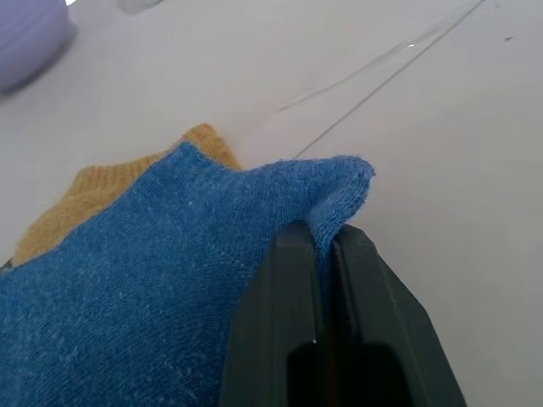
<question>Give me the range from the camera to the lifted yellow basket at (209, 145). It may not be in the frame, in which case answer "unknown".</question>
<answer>unknown</answer>
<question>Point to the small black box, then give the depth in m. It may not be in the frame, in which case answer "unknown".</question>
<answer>unknown</answer>
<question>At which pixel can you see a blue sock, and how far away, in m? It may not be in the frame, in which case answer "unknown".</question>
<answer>(147, 290), 0.104 meters</answer>
